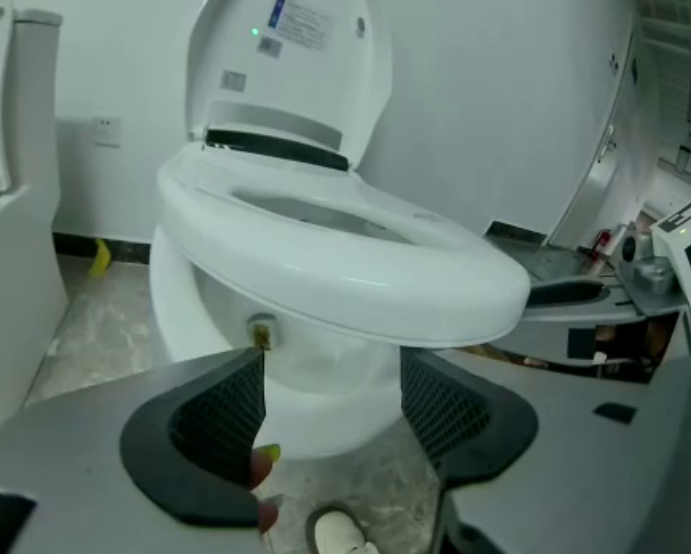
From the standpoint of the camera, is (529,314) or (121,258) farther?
(121,258)

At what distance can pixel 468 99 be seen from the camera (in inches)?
26.25

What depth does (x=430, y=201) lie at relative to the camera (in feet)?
3.027

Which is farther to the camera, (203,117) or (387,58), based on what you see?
(387,58)

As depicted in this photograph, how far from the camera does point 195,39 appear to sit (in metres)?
0.237

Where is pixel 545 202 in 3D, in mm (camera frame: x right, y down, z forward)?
(1317, -422, 1279)

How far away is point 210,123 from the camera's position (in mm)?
366

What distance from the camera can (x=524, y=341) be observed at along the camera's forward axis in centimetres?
13.7

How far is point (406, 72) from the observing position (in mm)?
549

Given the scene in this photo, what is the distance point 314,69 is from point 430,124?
473 mm

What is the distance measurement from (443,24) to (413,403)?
93.6cm

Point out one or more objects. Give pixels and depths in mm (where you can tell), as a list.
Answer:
- lid (288, 40): 344 mm
- bowl (331, 268)

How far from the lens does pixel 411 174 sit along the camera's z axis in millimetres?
803

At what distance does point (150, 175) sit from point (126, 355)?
48.5 cm

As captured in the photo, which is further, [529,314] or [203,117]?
[203,117]

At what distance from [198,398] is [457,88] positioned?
3.205 ft

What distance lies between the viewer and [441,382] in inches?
2.86

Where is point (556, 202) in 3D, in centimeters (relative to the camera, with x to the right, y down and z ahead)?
(149.3, -44.6, 134.1)
